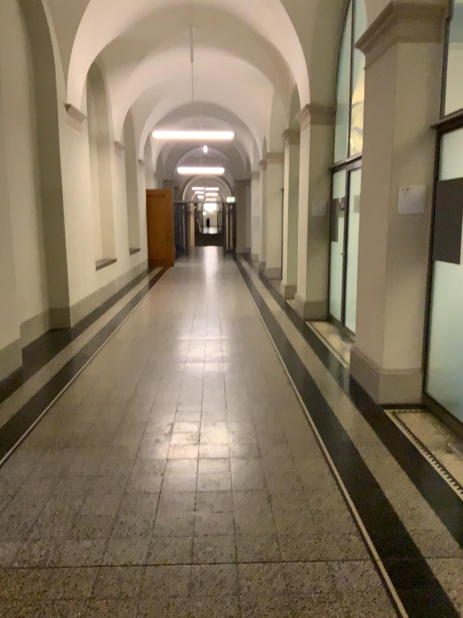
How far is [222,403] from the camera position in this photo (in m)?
4.21

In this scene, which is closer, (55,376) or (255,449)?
(255,449)

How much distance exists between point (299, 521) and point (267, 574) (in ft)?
1.40

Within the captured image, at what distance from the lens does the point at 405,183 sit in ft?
13.1

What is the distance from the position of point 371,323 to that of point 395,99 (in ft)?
5.76

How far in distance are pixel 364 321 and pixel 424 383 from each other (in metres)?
0.72

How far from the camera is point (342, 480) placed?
2980mm

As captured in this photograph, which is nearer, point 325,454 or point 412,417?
point 325,454

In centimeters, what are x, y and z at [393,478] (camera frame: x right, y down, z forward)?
(94, 99, 299)

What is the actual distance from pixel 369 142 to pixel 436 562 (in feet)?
10.0

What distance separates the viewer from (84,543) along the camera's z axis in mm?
2418

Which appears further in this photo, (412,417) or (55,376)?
(55,376)

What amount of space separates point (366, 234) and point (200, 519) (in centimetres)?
261

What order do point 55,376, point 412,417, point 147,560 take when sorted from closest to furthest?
point 147,560, point 412,417, point 55,376

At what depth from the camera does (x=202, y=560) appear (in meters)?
2.30

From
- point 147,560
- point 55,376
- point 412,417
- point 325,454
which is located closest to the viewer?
point 147,560

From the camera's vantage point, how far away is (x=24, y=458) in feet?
10.7

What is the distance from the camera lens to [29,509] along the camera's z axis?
270 centimetres

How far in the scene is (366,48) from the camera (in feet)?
13.2

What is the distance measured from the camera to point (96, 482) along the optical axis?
295cm

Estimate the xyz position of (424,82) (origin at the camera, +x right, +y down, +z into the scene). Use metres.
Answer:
(1.44, -1.69, 3.86)

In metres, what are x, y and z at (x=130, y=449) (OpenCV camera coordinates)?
(-0.67, 0.93, 3.38)

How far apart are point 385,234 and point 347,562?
256 centimetres
